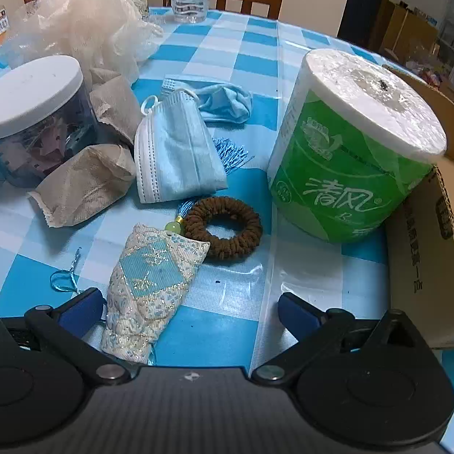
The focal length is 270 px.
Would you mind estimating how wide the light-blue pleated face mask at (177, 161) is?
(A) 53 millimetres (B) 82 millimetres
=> A
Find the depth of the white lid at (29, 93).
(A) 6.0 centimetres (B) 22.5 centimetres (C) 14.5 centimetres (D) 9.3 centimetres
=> C
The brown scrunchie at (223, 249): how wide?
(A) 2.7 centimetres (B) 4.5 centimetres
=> B
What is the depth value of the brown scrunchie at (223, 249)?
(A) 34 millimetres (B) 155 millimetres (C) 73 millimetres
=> B
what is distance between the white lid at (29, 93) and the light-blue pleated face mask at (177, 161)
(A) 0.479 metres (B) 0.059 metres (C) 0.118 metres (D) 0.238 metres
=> C
